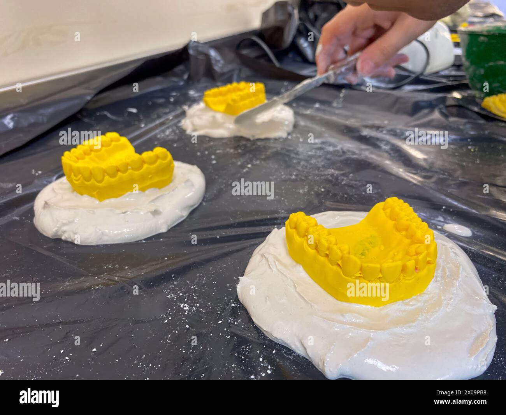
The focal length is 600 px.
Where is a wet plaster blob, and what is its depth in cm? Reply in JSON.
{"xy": [373, 331], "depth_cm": 25.1}
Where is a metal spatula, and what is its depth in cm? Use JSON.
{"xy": [302, 89], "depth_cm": 40.7}
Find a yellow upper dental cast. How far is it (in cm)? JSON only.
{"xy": [367, 253], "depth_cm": 27.4}
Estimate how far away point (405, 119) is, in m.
0.426
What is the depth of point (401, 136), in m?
0.403
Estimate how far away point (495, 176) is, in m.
0.352
